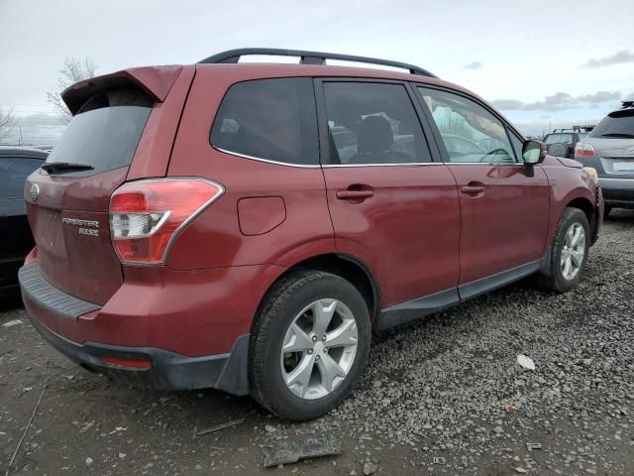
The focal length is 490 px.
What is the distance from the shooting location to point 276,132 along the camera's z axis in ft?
7.86

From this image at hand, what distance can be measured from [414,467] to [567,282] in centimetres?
277

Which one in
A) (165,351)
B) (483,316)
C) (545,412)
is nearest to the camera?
(165,351)

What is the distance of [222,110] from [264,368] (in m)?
1.19

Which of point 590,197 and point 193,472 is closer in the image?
point 193,472

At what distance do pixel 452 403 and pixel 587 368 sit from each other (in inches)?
38.0

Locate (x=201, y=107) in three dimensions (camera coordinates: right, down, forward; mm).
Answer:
(-513, -579, 2178)

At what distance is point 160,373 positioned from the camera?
206cm

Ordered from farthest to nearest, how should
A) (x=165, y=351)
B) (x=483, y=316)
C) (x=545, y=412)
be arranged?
(x=483, y=316) → (x=545, y=412) → (x=165, y=351)

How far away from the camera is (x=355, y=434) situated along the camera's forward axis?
2.41 m

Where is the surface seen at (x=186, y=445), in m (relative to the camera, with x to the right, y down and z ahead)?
(-0.63, 1.01, 2.38)

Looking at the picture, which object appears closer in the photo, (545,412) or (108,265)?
(108,265)

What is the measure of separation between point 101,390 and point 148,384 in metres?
1.08

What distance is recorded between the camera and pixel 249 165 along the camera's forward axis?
222cm

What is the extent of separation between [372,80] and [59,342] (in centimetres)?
219

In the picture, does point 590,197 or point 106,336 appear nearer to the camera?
point 106,336

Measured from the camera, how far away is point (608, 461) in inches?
85.0

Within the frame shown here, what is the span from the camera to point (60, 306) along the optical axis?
2.31 meters

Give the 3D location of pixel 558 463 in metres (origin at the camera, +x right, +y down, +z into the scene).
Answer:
(1.06, 0.99, 2.16)

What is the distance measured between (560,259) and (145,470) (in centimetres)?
351

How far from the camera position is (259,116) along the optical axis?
235 centimetres

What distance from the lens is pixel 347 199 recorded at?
8.24ft

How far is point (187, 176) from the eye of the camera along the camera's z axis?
2.05 meters
